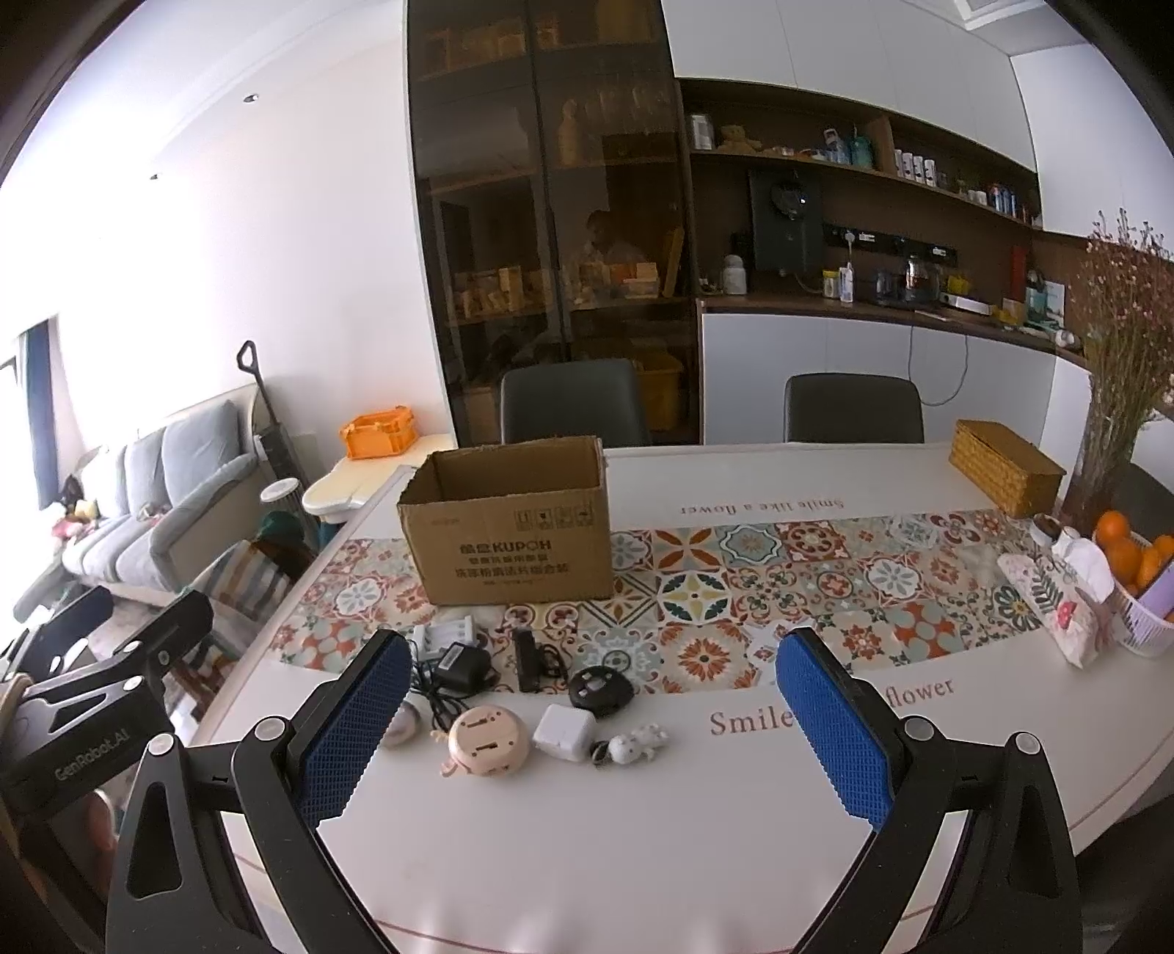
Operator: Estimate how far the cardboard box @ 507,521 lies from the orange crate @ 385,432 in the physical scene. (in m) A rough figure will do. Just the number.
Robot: 1.44
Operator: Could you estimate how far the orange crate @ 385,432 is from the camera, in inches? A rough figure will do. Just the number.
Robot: 65
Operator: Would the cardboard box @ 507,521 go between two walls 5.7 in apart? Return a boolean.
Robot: false
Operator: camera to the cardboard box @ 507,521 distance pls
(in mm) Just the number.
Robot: 471
